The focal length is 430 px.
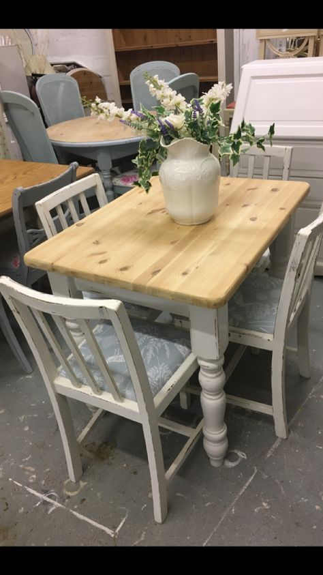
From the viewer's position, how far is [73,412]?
5.67 feet

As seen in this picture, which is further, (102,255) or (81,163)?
(81,163)

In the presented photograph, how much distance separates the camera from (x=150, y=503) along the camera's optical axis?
1365 millimetres

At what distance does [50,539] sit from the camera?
1.29 metres

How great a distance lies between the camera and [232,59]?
3.55 meters

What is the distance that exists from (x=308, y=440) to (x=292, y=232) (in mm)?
783

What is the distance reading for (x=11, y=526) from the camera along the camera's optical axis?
134 centimetres

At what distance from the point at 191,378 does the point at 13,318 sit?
1068 mm

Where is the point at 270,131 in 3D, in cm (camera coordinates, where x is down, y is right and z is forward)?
(-47, 33, 130)

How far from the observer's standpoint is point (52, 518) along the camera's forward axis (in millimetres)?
1353

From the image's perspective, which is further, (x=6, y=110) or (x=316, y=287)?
(x=6, y=110)

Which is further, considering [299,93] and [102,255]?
[299,93]

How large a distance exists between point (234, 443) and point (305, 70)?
5.64ft

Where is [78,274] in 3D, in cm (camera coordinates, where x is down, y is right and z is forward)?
(-4, -23, 123)

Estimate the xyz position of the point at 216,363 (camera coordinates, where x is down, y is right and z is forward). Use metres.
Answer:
(0.21, 0.15, 1.21)

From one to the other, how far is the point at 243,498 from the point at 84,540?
1.63ft

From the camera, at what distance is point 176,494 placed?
1381 millimetres

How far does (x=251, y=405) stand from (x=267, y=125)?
4.61ft

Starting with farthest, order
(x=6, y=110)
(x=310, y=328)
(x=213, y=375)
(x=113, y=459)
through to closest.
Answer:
1. (x=6, y=110)
2. (x=310, y=328)
3. (x=113, y=459)
4. (x=213, y=375)

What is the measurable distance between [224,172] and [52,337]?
2.49 meters

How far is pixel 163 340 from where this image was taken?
1.33 m

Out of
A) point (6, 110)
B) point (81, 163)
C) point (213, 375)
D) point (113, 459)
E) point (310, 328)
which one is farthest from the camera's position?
point (81, 163)

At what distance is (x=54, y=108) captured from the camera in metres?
3.34
